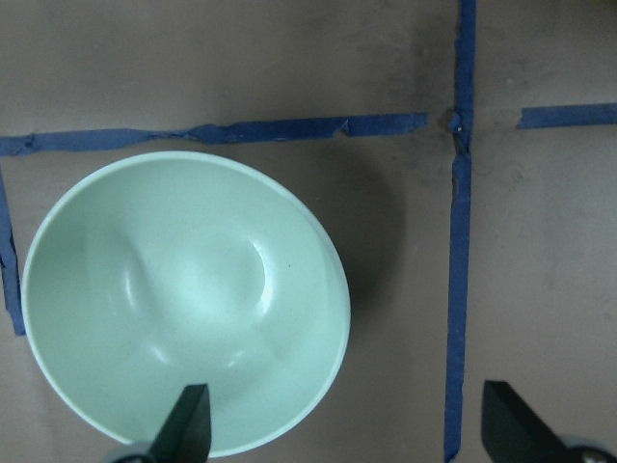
distance, fingertips to the small round pale mint-green bowl at pixel <178, 270>: 0.113 m
